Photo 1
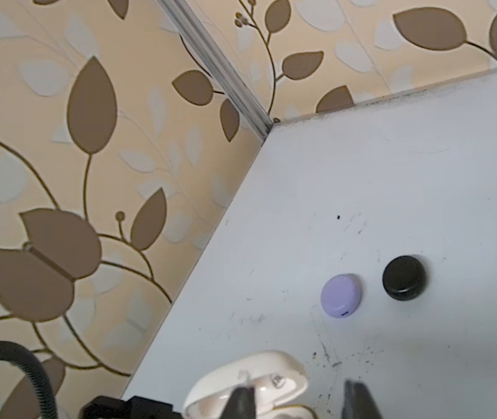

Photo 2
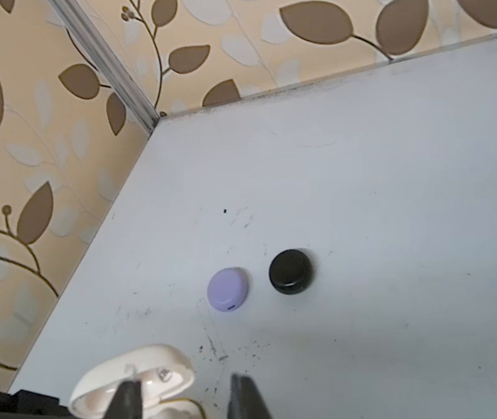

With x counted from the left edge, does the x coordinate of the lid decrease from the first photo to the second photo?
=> yes
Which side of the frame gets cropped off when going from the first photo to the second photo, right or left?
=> left
